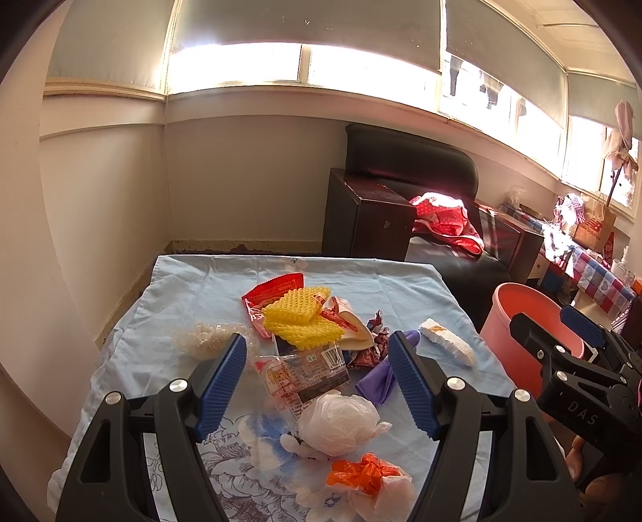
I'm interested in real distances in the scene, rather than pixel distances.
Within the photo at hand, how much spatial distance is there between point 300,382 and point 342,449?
0.064 meters

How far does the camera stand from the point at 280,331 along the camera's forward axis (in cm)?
24.1

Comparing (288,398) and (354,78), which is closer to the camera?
(288,398)

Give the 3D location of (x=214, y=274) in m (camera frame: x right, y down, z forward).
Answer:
(-0.176, 0.003, 0.390)

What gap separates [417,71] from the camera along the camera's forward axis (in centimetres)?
104.7

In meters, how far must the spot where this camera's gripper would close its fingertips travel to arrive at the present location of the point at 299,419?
0.088

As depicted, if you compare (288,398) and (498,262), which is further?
(498,262)

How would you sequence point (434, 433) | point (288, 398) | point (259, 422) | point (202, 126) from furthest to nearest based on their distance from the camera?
point (202, 126) > point (259, 422) > point (288, 398) > point (434, 433)

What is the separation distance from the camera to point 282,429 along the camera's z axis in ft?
0.628

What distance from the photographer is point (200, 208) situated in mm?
1300

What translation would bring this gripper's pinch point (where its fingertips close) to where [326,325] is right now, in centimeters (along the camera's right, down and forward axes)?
(0.7, 1.7, 11.1)

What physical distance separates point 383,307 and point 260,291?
184 millimetres

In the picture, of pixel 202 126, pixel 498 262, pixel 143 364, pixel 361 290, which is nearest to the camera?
pixel 143 364

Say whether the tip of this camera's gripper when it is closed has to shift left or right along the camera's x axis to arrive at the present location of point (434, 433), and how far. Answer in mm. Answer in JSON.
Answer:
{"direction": "right", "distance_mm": 37}

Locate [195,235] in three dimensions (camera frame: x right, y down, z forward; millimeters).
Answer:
(-767, -232, 1394)

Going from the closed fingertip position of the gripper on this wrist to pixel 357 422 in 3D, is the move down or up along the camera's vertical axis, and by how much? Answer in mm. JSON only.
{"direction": "down", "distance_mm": 78}

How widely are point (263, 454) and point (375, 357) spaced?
0.152 m

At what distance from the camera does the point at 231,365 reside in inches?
3.77

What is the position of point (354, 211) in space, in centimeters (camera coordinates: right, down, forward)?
(10.7, -18.1, 71.6)

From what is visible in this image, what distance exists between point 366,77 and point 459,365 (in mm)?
1466

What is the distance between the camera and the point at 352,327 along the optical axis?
0.845 ft

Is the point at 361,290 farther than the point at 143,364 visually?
Yes

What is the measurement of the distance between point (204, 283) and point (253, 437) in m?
0.262

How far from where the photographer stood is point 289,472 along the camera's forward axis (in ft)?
0.503

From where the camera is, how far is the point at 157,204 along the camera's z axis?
3.697 ft

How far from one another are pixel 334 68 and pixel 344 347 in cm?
142.8

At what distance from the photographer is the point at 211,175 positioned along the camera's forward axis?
1.203 metres
